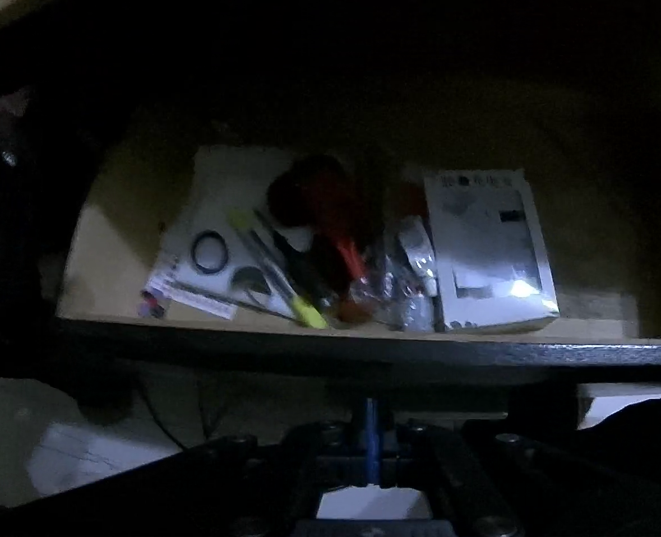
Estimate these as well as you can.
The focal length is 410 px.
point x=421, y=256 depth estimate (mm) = 266
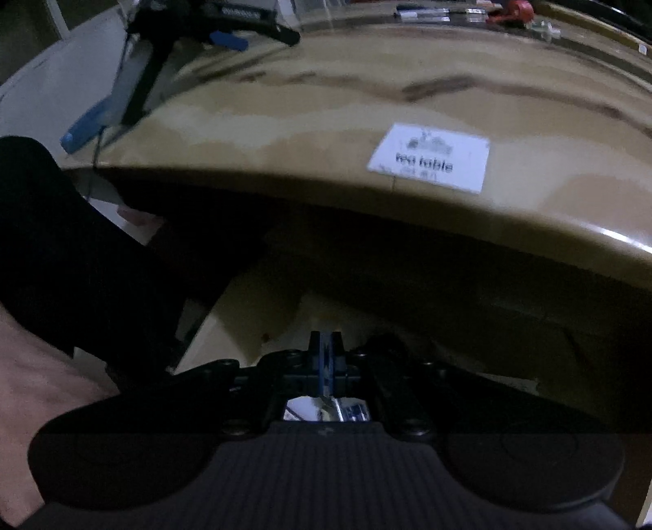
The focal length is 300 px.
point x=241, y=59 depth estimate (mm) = 310
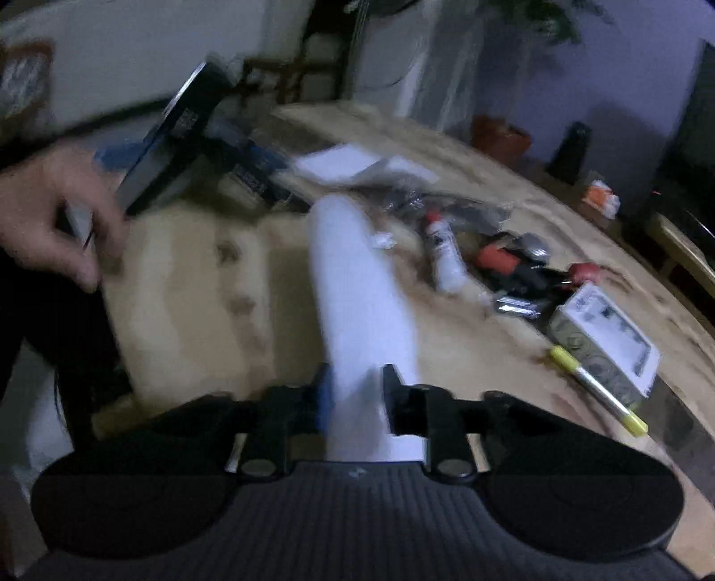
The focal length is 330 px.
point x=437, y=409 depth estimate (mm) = 81
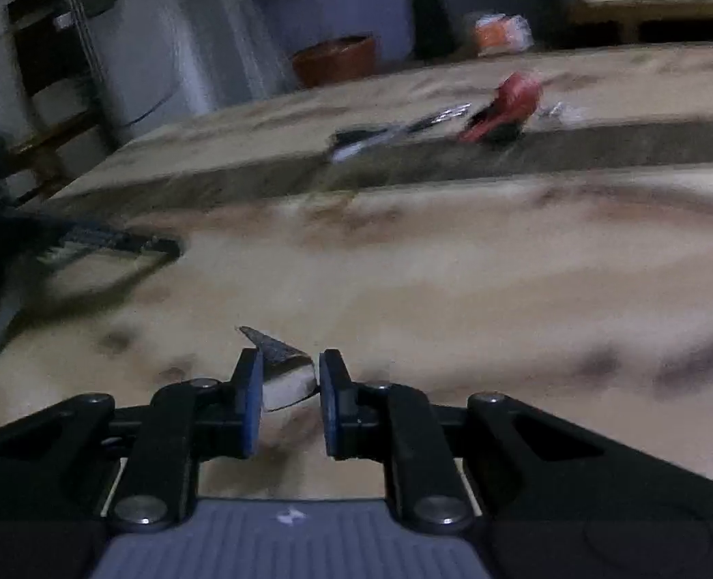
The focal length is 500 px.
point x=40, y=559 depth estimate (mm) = 42
